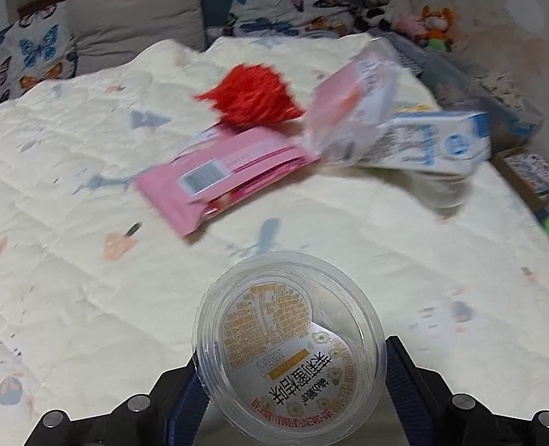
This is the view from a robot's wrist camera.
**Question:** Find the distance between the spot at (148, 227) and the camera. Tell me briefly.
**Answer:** The spot at (148, 227) lies at roughly 205 millimeters from the camera.

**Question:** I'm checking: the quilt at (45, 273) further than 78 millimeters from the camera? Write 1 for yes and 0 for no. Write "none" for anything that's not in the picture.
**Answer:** 1

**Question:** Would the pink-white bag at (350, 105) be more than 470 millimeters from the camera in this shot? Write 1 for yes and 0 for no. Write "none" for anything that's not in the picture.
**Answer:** 0

